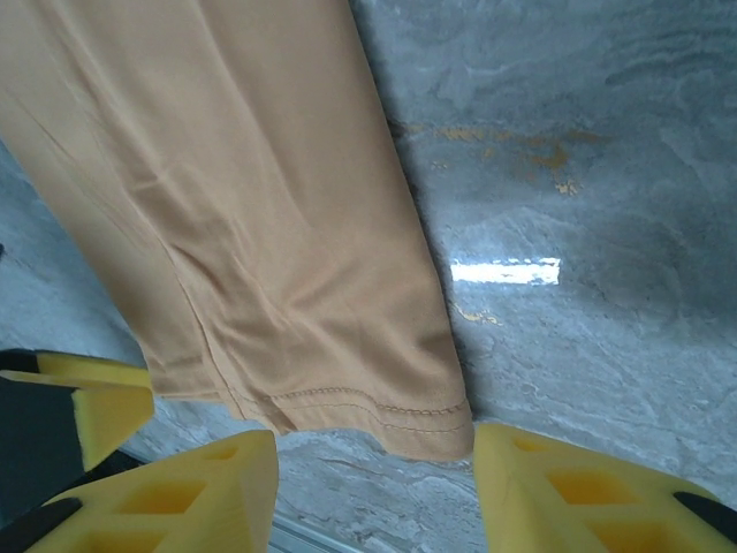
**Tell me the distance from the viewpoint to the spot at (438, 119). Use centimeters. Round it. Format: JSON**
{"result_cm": 11}

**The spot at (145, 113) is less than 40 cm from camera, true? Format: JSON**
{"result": true}

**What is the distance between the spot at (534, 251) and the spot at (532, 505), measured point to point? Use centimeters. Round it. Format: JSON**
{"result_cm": 6}

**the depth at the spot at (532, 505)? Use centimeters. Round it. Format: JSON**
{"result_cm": 6}

